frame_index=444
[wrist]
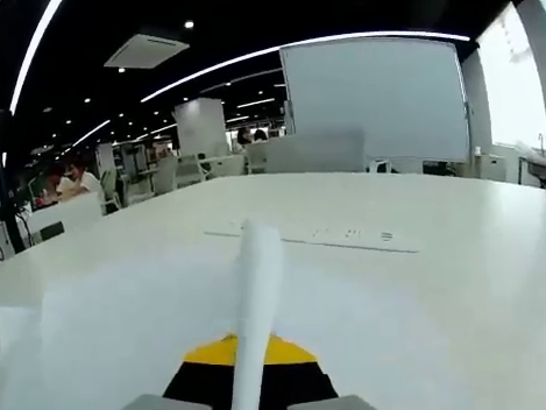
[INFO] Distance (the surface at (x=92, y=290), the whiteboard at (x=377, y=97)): 118.9 centimetres
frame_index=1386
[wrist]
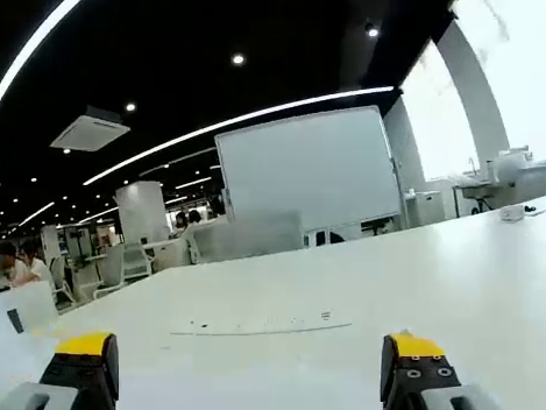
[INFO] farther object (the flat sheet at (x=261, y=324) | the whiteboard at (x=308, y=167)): The whiteboard
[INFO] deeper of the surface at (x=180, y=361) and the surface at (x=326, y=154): The surface at (x=326, y=154)
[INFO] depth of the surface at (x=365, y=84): 372.3 centimetres
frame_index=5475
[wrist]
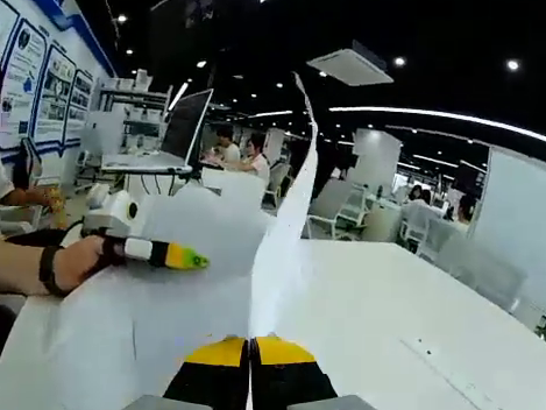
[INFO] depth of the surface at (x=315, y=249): 71.0 centimetres
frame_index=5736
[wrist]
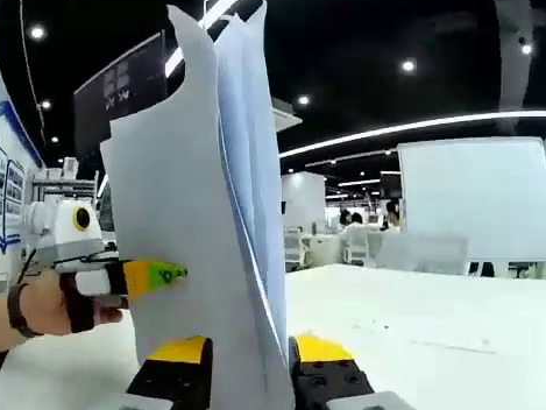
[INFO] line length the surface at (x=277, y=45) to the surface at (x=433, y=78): 209.9 centimetres
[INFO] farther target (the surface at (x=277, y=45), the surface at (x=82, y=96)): The surface at (x=277, y=45)
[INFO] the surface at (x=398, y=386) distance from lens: 19.8 centimetres
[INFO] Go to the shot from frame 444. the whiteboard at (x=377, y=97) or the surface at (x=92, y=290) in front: The surface at (x=92, y=290)
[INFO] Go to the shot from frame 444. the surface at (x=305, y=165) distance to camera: 101.2 centimetres
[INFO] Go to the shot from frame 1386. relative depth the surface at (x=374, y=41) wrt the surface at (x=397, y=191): 135.4 centimetres
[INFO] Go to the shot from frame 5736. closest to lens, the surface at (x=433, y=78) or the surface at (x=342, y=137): The surface at (x=433, y=78)
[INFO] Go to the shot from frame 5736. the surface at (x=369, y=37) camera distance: 210.2 centimetres
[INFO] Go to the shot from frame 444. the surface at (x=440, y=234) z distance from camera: 26.9 centimetres
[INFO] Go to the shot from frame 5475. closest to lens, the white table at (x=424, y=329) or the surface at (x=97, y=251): The surface at (x=97, y=251)
